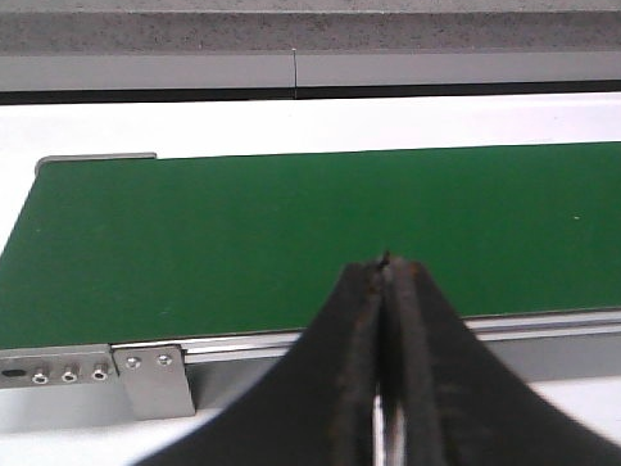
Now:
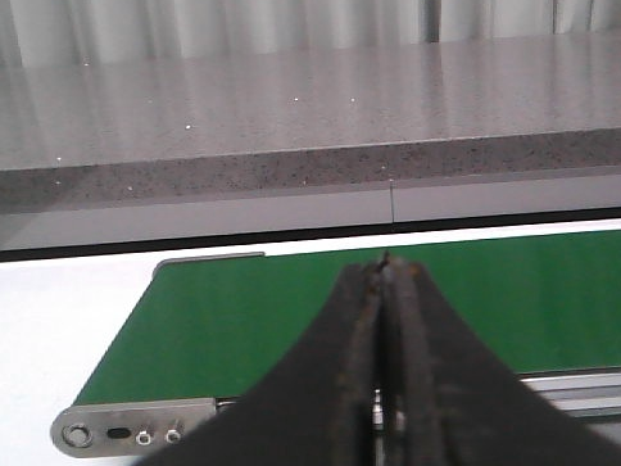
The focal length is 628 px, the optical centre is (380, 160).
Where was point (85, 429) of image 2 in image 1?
out of view
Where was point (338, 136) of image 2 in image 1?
out of view
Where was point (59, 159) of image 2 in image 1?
out of view
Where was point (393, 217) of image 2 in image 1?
[294, 82]
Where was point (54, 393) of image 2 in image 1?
out of view
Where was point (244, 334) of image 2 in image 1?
[137, 261]
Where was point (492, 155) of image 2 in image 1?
[400, 31]
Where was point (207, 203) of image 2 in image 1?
[90, 59]
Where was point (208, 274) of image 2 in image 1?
[96, 177]
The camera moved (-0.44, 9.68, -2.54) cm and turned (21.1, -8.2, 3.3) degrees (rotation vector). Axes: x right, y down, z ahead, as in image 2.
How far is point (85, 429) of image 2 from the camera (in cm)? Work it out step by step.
In image 1: out of view, so can't triangulate
Depth by eye ~ 30.6 cm
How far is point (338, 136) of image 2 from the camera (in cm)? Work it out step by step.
In image 1: out of view, so can't triangulate
Depth by eye ~ 62.8 cm
